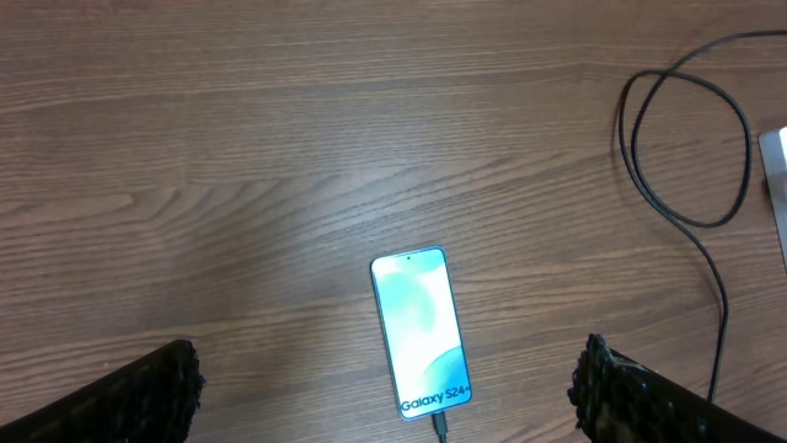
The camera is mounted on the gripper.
Give an estimate of the overall length of the phone. Reply in plain English.
=> 15.8 centimeters, roughly.
To grasp the phone, what opening width is needed? Reply in plain English.
=> Around 7.4 centimeters, I'd say.
